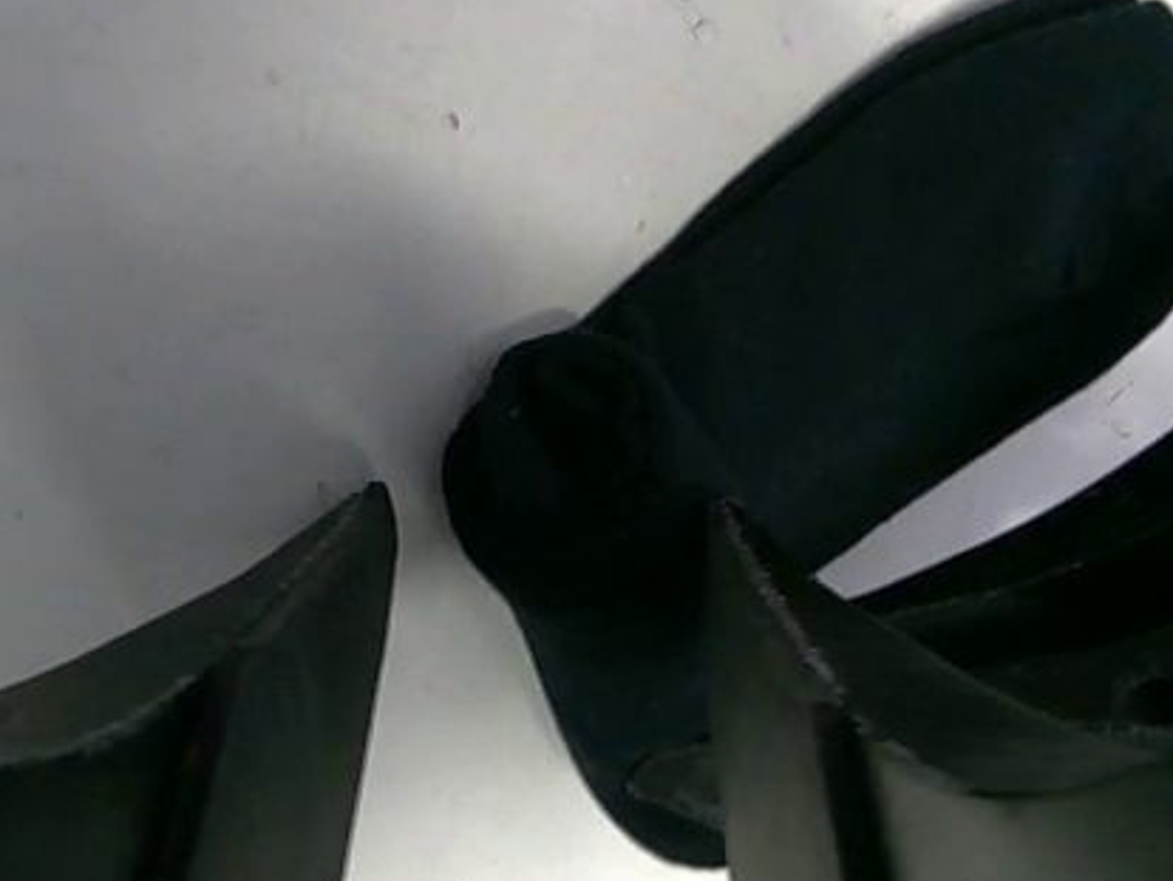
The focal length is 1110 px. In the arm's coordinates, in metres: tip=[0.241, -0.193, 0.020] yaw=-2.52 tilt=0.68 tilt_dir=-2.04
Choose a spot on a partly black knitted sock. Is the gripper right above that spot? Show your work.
Partly black knitted sock: at (1001, 208)
Going straight down, the gripper lands at: (541, 518)
Error right in the picture ≈ 0.090 m
Error up in the picture ≈ 0.021 m
Picture right, in the arm's axes = (cos(yaw), sin(yaw)) = (cos(-2.52), sin(-2.52)) = (-0.813, -0.582)
Picture up, in the arm's axes = (-sin(yaw), cos(yaw)) = (0.582, -0.813)
Move = error right × picture right + error up × picture up = 0.090 × (-0.813, -0.582) + 0.021 × (0.582, -0.813) = (-0.061, -0.069) m
New position = tip + move = (0.241, -0.193) + (-0.061, -0.069) = (0.180, -0.262) m
Distance to move = √((-0.061)² + (-0.069)²) = 0.092 m
Lined up (within 0.02 m)? 0.092 ≥ 0.02, so no
